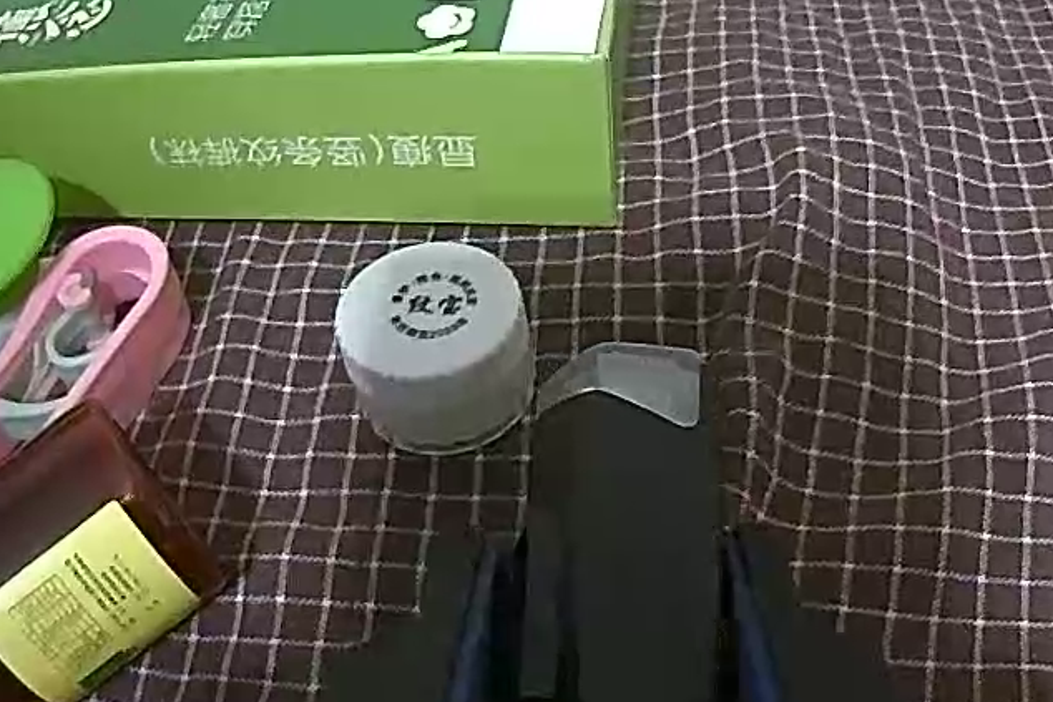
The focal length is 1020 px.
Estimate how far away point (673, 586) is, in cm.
10.5
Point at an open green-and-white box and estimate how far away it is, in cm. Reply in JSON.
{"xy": [309, 166], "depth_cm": 16.3}
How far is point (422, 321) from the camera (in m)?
0.137
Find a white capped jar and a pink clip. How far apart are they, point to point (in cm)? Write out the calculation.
White capped jar: at (437, 349), depth ≈ 13.4 cm
Pink clip: at (77, 332), depth ≈ 15.0 cm
Difference in the image plane ≈ 6.3 cm
Depth difference = 15.0 − 13.4 = 1.6 cm
Total distance = √(difference in the image plane² + depth difference²) = √(6.3² + 1.6²) = 6.5 cm
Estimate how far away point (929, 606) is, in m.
0.122
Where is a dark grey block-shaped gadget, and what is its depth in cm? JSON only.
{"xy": [620, 448], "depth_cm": 11.6}
